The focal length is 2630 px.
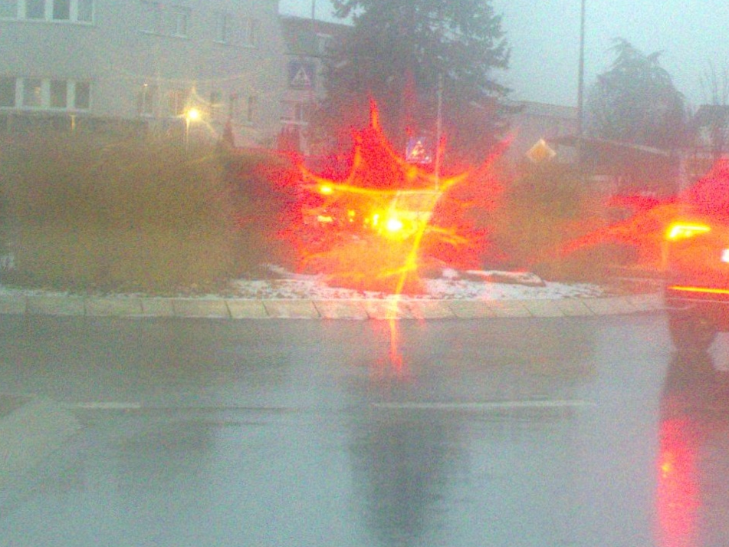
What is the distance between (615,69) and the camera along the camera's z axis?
2510 inches

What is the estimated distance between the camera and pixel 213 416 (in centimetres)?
2489

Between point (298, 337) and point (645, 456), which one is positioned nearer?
point (645, 456)

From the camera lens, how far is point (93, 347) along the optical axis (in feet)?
80.9

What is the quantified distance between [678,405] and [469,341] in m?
4.32

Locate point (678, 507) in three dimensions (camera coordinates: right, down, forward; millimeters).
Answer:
(2536, 1875, 21167)

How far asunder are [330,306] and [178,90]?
5214 centimetres

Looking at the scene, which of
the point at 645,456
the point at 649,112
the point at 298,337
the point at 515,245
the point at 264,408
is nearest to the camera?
the point at 645,456

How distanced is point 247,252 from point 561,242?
6146mm

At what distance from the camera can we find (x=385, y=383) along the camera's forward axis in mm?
25771

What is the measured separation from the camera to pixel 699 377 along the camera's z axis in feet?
69.5

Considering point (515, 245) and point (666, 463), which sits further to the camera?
point (515, 245)

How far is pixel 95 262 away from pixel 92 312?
1300 mm

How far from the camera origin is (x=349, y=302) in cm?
2423

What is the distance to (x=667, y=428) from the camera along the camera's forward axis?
21364 mm

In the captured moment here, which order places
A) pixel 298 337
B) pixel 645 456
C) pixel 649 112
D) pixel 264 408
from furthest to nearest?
pixel 649 112, pixel 264 408, pixel 298 337, pixel 645 456

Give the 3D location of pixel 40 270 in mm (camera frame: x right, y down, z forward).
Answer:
(-3029, -29, 24667)

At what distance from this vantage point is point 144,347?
968 inches

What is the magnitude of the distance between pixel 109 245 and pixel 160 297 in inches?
45.0

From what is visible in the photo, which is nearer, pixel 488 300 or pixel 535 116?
pixel 488 300

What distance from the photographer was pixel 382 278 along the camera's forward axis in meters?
25.5

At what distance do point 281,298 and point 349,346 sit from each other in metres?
1.18

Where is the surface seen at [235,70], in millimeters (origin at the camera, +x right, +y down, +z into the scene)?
(-3728, -5807, 76004)
